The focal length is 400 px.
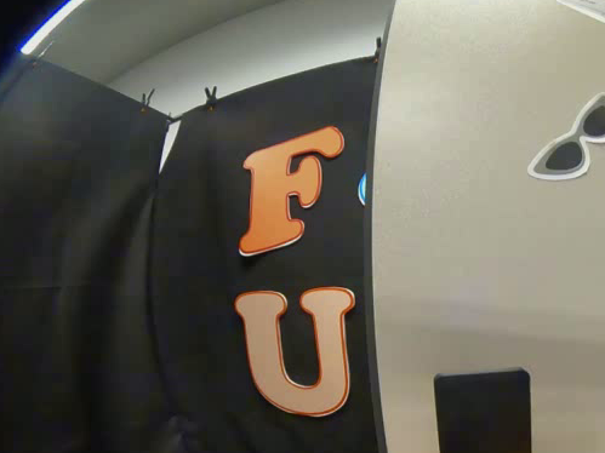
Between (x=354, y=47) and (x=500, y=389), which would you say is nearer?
(x=500, y=389)

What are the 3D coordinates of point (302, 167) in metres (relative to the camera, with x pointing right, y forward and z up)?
(-0.008, 0.851, 0.141)

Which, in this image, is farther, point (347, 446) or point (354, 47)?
point (354, 47)

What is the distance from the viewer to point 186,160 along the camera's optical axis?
106.6cm

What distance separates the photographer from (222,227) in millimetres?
924

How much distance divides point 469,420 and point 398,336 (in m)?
0.056

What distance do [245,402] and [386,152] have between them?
30.71 inches

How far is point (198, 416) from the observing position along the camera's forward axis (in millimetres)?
834

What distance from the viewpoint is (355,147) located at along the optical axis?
0.800m

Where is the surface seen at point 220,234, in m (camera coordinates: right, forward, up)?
(-0.195, 0.922, -0.011)

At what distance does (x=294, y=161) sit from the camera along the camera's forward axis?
869 mm

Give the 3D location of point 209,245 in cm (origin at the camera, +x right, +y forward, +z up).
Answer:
(-22.4, 93.1, -3.7)

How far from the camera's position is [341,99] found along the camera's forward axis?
2.842 feet

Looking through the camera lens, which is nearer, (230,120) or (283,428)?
(283,428)

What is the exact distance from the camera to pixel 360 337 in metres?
0.684

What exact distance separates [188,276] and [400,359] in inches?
33.36

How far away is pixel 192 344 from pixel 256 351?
0.621ft

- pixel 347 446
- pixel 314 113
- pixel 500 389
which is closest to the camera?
pixel 500 389

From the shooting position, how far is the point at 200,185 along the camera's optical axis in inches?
39.42

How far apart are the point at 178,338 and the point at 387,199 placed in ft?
2.811

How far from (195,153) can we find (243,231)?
34.4 centimetres

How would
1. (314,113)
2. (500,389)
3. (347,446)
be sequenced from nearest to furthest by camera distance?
1. (500,389)
2. (347,446)
3. (314,113)

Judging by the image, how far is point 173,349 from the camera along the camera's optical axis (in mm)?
903
